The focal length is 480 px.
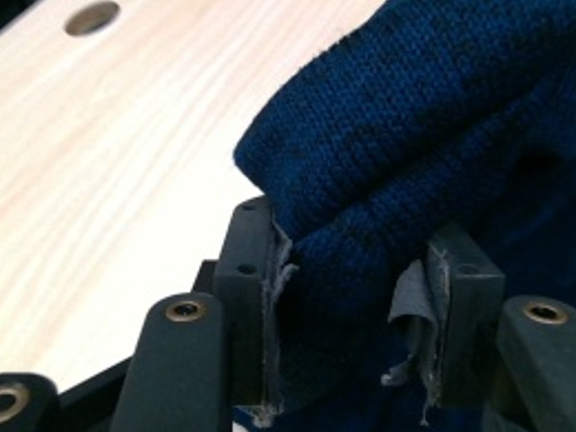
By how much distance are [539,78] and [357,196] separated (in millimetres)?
39

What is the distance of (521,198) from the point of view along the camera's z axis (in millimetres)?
198

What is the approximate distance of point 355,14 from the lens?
0.33 meters

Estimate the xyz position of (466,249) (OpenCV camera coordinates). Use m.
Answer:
(0.031, 0.006, 0.084)

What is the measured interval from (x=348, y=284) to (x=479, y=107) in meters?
0.04

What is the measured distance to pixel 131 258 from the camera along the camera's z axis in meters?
0.25

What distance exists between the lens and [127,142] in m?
0.30

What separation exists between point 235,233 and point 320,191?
0.058ft

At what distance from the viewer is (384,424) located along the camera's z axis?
169 millimetres

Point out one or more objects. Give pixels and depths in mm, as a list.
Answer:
- blue knit (446, 80): 79 mm

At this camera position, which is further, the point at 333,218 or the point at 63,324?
the point at 63,324

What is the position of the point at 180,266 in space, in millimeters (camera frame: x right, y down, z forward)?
(-53, 25, 240)

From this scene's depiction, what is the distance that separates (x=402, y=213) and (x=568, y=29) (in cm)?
4.2

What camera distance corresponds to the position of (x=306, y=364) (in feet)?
0.32

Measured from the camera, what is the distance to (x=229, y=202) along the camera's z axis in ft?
0.84

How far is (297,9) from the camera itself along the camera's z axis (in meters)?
0.35

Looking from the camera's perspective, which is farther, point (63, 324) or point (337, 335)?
point (63, 324)
